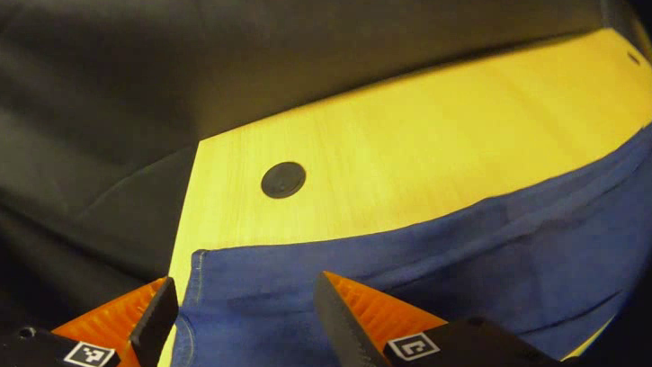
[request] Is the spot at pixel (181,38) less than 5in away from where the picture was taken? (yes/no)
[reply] No
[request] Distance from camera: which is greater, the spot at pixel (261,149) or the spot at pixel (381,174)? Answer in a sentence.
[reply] The farther one is the spot at pixel (261,149).
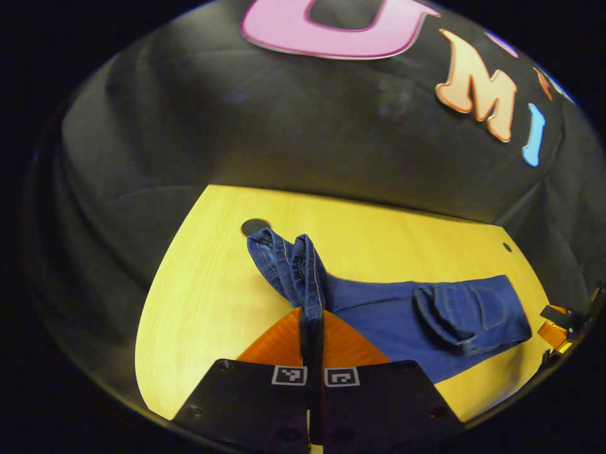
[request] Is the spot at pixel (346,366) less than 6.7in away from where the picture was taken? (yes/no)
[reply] Yes
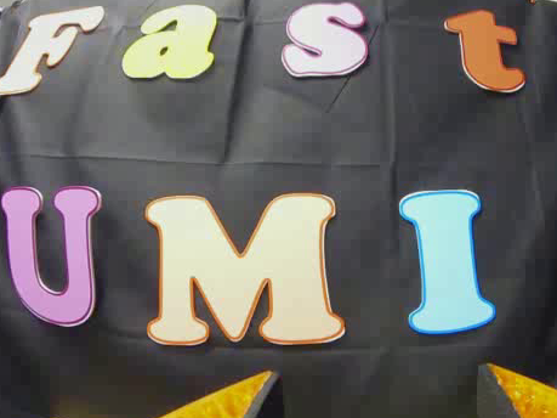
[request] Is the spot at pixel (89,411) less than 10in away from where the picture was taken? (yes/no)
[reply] No
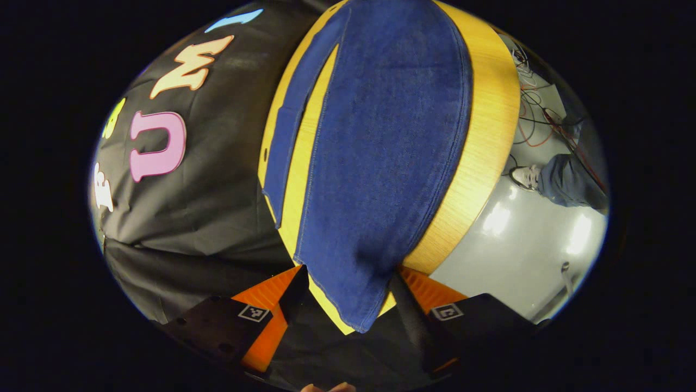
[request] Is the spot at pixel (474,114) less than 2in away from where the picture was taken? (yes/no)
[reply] No
